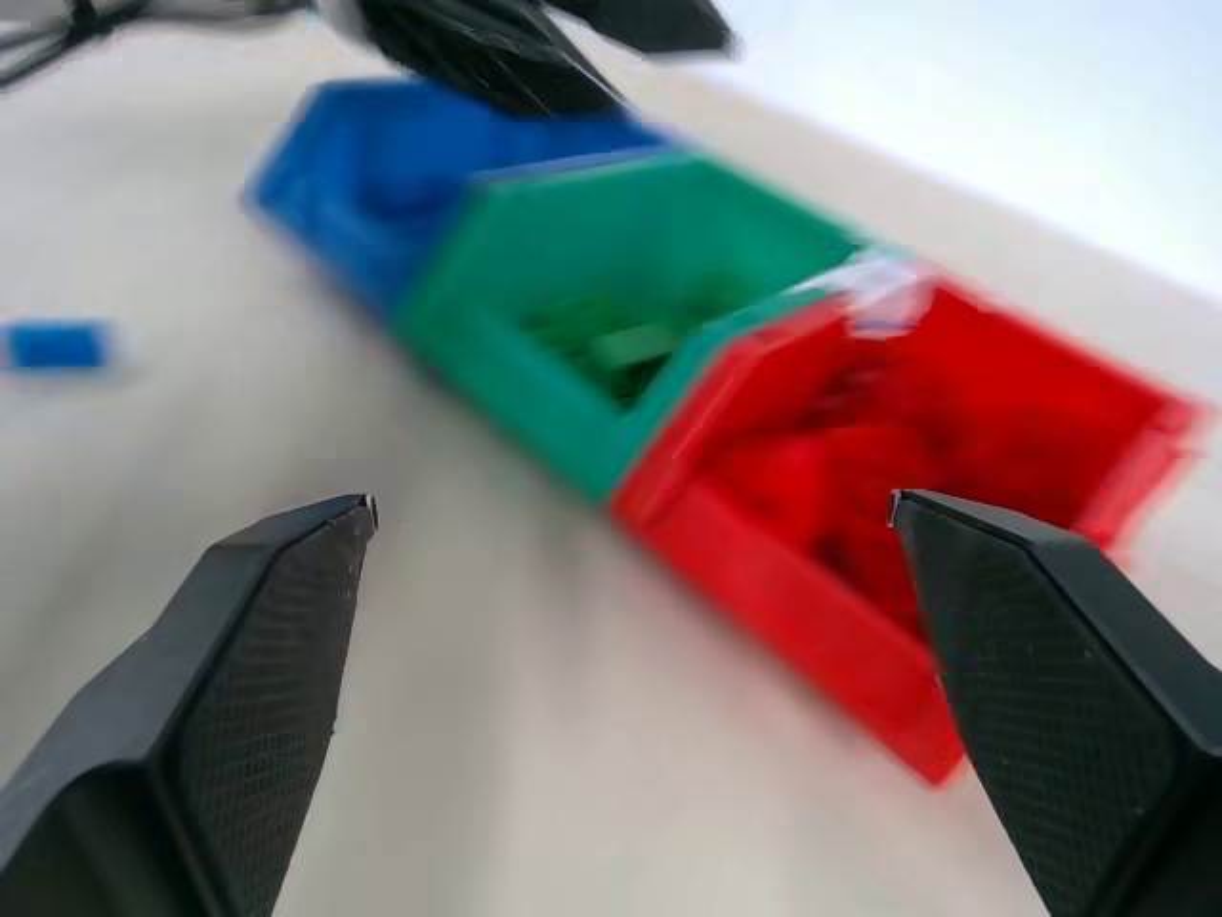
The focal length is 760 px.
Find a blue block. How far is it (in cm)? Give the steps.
Location: (60, 344)
Edge pixels: (56, 321), (56, 369)
Apparent span = 369 - 321 = 48 px
Physical span ~ 1.7 cm
Distance from the camera = focal length * physical span / apparent span = 760 * 1.7 / 48 = 26.9 cm
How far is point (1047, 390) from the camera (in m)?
0.291
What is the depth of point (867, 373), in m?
0.297
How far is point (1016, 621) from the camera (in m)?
0.074
